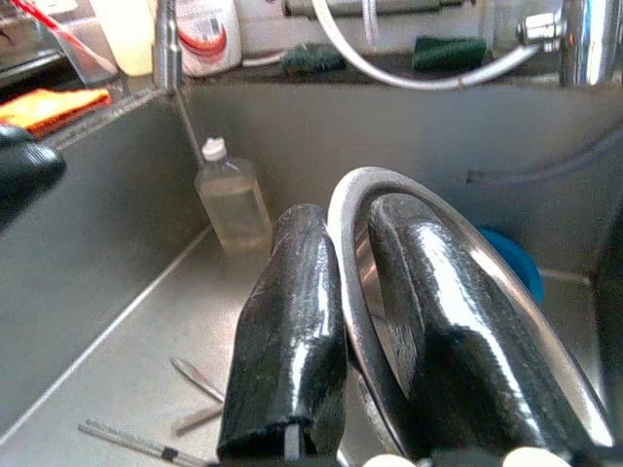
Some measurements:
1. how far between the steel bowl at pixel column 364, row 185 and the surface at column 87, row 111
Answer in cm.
~44.4 cm
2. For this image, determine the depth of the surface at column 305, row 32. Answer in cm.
~45.1 cm
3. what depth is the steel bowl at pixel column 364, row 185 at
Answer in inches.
~5.0 in
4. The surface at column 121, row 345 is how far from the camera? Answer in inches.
~18.0 in
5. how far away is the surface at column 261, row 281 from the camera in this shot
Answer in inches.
~2.8 in
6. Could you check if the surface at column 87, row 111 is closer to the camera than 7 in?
No
